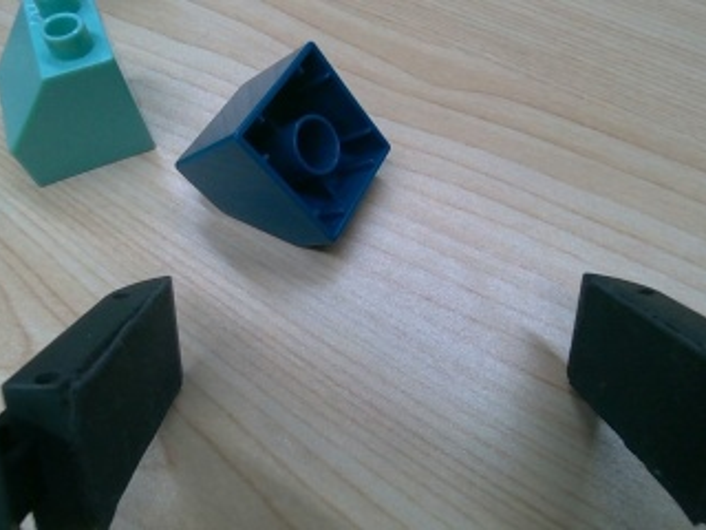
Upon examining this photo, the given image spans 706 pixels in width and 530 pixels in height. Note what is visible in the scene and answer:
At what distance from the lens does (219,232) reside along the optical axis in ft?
0.38

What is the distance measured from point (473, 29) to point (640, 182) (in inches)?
2.80

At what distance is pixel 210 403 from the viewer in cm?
9.6

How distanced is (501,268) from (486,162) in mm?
32

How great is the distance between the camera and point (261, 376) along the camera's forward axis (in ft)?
0.33

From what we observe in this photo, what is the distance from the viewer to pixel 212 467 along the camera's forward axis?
0.09 m

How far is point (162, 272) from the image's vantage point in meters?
0.11

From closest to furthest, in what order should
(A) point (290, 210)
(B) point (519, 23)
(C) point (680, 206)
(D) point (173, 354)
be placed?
1. (D) point (173, 354)
2. (A) point (290, 210)
3. (C) point (680, 206)
4. (B) point (519, 23)

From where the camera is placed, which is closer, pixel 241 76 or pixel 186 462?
pixel 186 462

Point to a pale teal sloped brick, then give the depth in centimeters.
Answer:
(67, 93), 10.6 centimeters

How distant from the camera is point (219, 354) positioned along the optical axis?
0.10m

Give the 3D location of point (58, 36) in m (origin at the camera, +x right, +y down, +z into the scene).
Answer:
(-0.068, -0.053, 0.108)

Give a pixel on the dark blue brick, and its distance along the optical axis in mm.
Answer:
[292,149], 100 mm

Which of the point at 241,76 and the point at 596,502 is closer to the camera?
the point at 596,502

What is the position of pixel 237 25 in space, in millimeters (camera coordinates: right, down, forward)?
(-38, -78, 154)

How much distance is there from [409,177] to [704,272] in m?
0.07

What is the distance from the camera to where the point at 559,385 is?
0.331 feet

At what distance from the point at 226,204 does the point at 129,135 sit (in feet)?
0.11

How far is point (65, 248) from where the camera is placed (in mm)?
112
